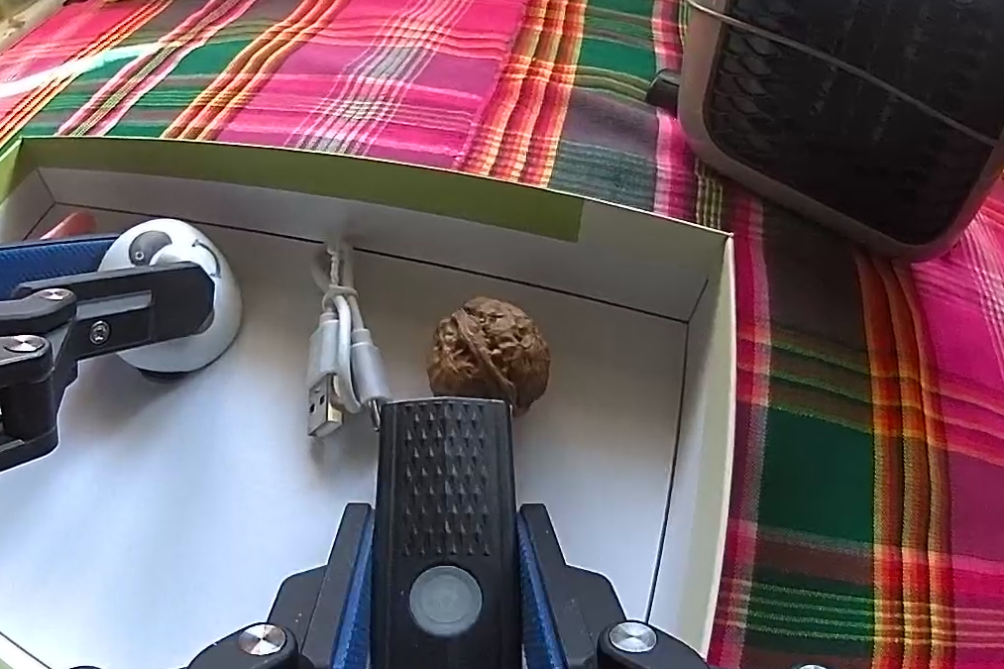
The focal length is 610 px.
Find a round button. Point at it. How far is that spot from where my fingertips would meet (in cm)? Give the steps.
Where the fingertips would meet: at (444, 538), depth: about 12.9 cm
Round button: at (447, 602), depth: about 10.1 cm
Forward = object depth - fingertip depth = 10.1 - 12.9 = -2.8 cm
Right of the fingertips: about 0.0 cm
Down from the fingertips: about 0.4 cm
Straight-line distance = sqrt(forward^2 + right^2 + down^2) = sqrt((-2.8)^2 + 0.0^2 + 0.4^2) = 2.8 cm
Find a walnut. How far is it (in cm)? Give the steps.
Pixel: (491, 358)
Edge pixels: (432, 339), (550, 365)
Size in pixels = sqrt((550 - 432)^2 + (365 - 339)^2) = 121 px
Real size: about 2.7 cm
Distance from the camera = focal length * real size / size in pixels = 610 * 2.7 / 121 = 13.6 cm
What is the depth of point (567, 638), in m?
0.08
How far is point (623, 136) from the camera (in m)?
0.21
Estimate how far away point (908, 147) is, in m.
0.13
